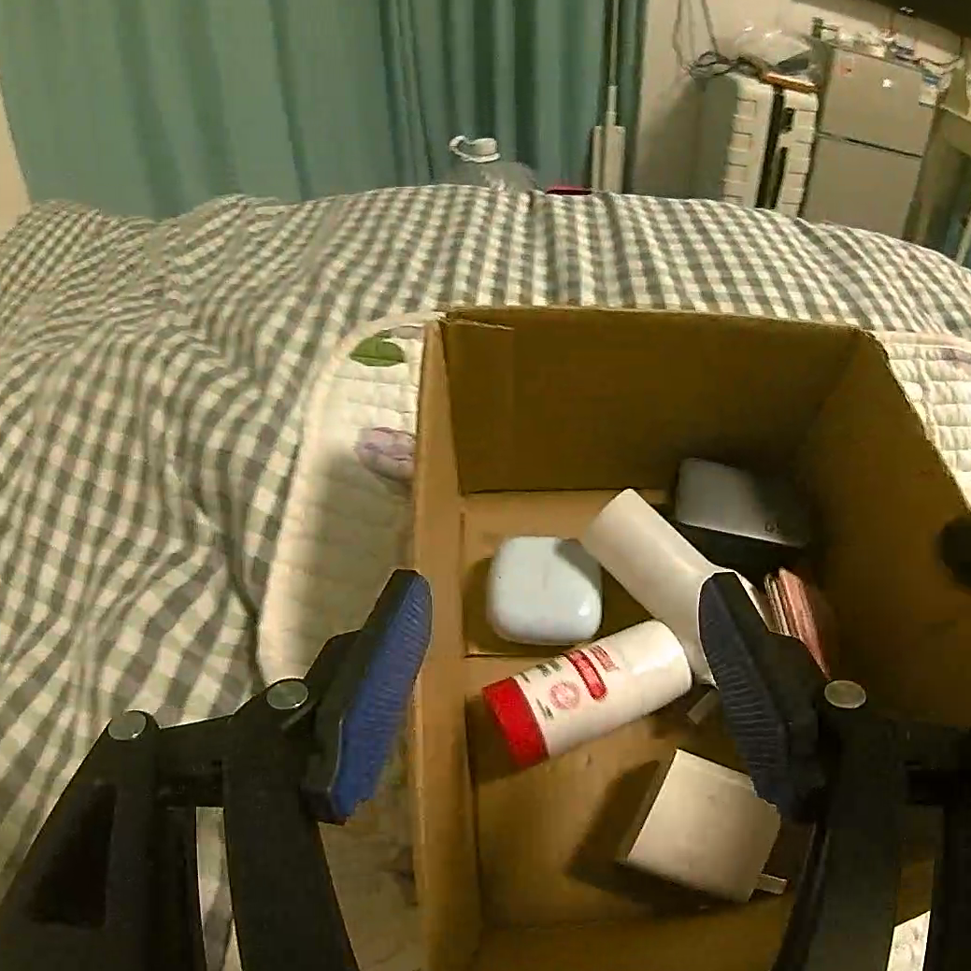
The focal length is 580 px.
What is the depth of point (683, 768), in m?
0.18
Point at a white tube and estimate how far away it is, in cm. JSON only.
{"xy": [649, 554], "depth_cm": 22.4}
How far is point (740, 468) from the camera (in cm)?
26.1
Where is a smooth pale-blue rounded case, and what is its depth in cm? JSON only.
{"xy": [541, 589], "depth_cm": 23.3}
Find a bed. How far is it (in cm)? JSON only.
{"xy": [117, 405], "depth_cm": 23.8}
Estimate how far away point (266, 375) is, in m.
0.27
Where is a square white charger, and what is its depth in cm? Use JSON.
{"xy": [702, 826], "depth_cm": 16.6}
